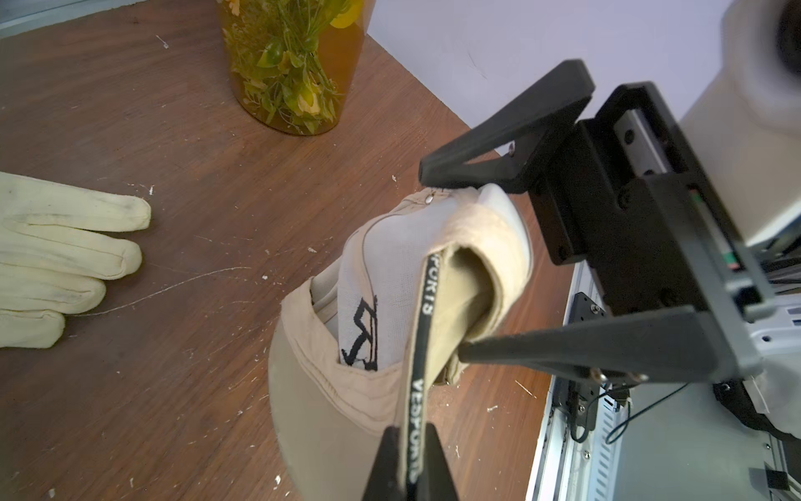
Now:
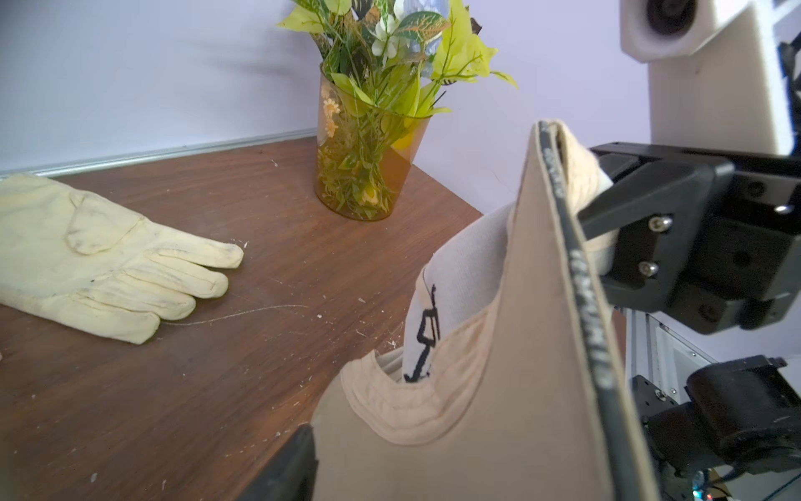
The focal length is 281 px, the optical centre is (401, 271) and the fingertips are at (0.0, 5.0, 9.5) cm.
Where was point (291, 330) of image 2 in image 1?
[234, 299]
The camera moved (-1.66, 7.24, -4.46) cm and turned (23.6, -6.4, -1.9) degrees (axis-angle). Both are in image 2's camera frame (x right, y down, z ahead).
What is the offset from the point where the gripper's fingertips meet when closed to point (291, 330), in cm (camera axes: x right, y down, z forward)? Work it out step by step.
Same point in image 1: (234, 299)
Lens distortion: small
With the camera's turn undone = (234, 299) rotated by (-23.6, 6.4, 1.9) degrees = (253, 417)
Shift in y = 417 − 330 = 87 px
Pixels from centre = 417 − 271 = 146 px
Depth = (focal length × move down − pixels from centre × move ahead) / shift = (281 × 7.24 − 146 × (-4.46)) / 87 = (2034.44 − (-651.16)) / 87 = 2685.6 / 87 = 30.9 cm
Right of the camera ≈ -12.0 cm
Down from the camera ≈ 5.9 cm
Offset = (right, down, depth) − fingertips = (-12.0, 5.9, 30.9) − (0.0, 5.0, 9.5) = (-12.0, 0.9, 21.4) cm
If I closed now, would that point be between the fingertips? no
